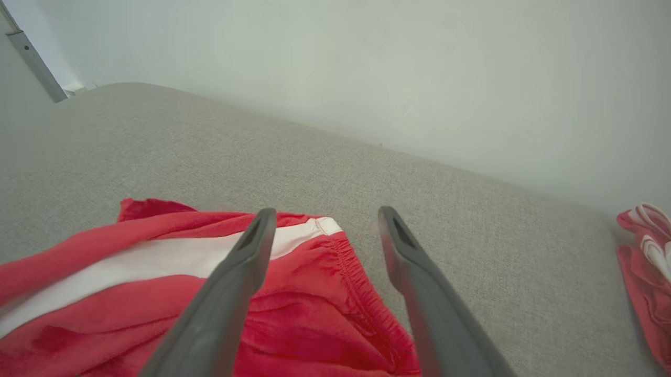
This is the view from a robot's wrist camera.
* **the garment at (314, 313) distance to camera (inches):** 6.2
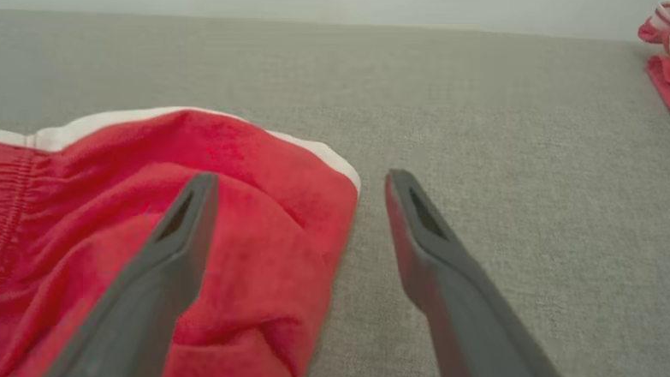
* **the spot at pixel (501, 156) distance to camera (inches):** 9.2
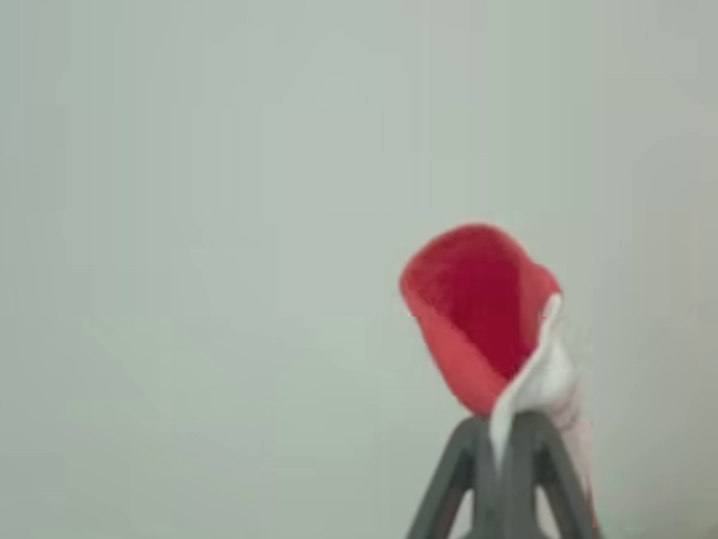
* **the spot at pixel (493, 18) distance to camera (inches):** 19.7
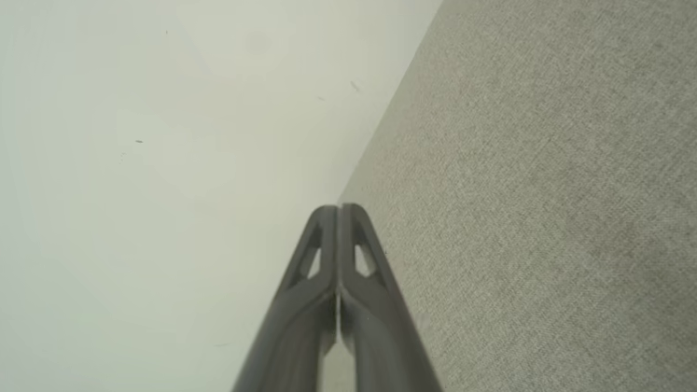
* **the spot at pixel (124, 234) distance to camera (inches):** 27.9
